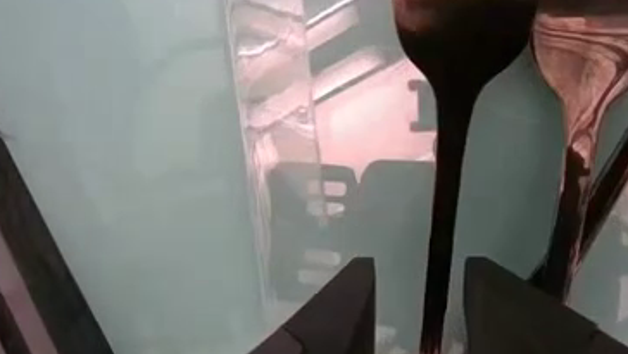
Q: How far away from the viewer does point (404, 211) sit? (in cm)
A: 11.0 cm, roughly.
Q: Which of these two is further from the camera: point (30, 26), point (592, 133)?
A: Point (30, 26) is the farther one.
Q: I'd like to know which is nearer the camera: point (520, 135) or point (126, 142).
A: Point (520, 135).
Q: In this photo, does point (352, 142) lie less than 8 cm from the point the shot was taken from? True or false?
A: False.
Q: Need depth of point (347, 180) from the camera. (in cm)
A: Its depth is about 11.4 cm.
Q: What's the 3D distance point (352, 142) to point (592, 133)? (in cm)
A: Roughly 4.5 cm in a straight line.
